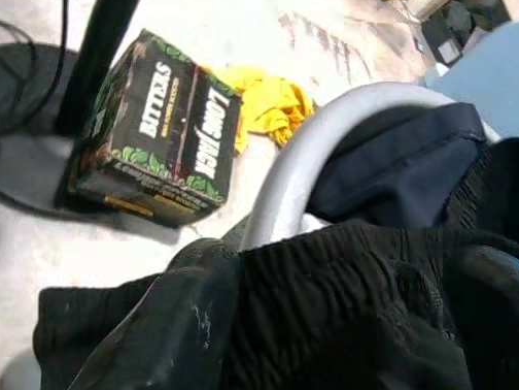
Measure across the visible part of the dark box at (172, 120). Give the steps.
Actual size ≈ 27.4 cm
Endpoints: (136, 212), (195, 64)
Size in pixels = sqrt((195 - 136)^2 + (212 - 64)^2) = 159 px
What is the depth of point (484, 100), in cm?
35.2
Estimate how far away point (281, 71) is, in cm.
109.6
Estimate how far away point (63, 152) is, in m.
0.680
